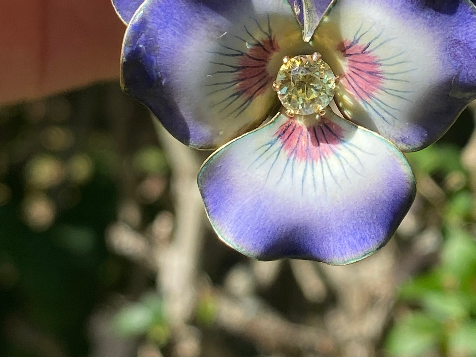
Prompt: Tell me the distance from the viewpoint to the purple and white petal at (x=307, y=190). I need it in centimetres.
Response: Its depth is about 10.3 cm.

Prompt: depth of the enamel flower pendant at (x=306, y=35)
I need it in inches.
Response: Close to 4.1 in.

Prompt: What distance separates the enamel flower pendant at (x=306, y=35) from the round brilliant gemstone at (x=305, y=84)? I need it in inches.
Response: About 0.2 in, straight-line.

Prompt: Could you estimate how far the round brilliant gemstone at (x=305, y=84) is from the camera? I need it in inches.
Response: I'd estimate 4.1 in.

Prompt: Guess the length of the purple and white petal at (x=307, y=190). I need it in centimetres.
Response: It comes to about 2.1 cm.

